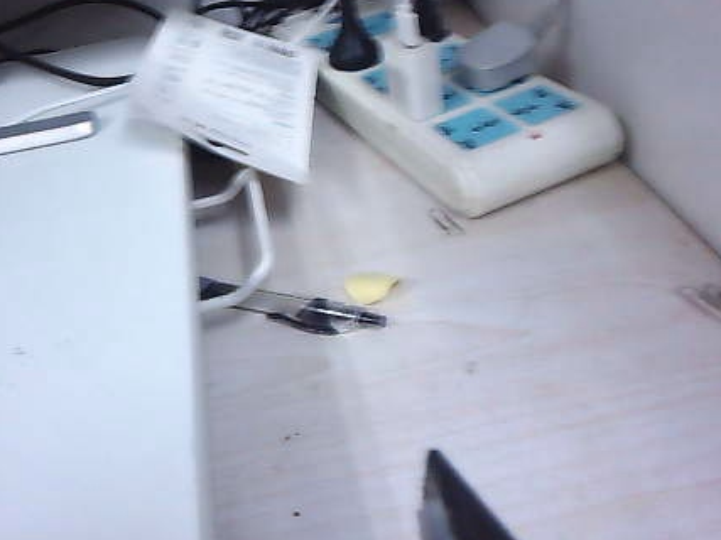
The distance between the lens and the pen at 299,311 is 36 centimeters.
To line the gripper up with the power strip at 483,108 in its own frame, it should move 12 centimeters to the right and 12 centimeters down.
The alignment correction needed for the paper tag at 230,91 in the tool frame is 2 centimeters to the left and 12 centimeters down.
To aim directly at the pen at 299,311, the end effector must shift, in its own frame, down.
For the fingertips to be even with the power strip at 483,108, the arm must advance 32 centimeters.
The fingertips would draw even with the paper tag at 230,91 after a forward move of 34 centimeters.
